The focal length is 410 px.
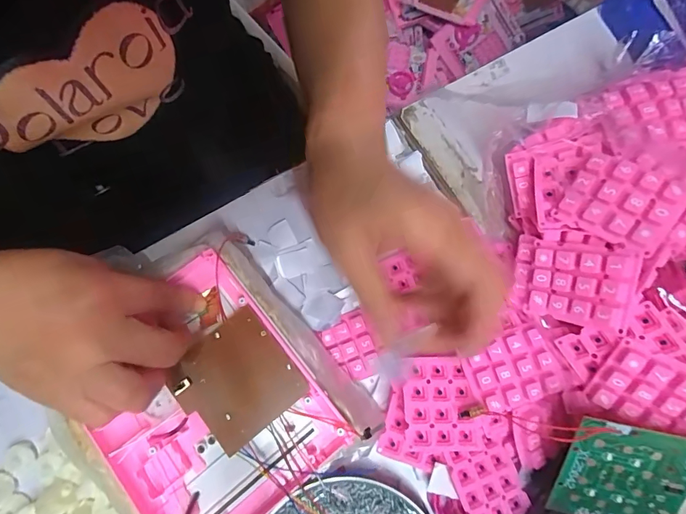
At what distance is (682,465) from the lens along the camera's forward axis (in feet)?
0.828

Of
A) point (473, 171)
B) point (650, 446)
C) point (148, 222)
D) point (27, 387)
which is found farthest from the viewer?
point (148, 222)

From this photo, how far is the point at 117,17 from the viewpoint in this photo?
0.198 meters

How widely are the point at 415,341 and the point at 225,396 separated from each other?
0.451ft

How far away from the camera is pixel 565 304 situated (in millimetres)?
274

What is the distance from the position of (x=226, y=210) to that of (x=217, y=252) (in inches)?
2.24

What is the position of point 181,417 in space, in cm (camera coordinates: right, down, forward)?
(-11.2, 11.0, 27.5)

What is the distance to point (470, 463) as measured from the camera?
289 mm

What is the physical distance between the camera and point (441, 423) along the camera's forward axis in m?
0.283

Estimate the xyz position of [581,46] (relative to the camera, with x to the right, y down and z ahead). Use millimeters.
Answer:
(225, -202, 412)

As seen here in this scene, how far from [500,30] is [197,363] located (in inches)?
36.63

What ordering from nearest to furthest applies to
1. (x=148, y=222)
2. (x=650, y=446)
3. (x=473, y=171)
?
1. (x=650, y=446)
2. (x=473, y=171)
3. (x=148, y=222)

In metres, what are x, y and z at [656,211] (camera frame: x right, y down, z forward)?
(0.184, -0.027, 0.259)

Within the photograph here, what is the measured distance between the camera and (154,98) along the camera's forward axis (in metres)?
0.246

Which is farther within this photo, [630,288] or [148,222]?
[148,222]

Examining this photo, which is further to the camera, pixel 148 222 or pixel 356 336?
pixel 148 222

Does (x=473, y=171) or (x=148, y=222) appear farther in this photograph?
(x=148, y=222)

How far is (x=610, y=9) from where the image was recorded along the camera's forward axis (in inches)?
15.49

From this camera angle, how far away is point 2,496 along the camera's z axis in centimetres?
27.2

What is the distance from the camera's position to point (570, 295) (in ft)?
0.893

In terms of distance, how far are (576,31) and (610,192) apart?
24.0cm

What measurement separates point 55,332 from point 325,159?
0.170 meters

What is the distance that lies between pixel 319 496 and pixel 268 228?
203 mm
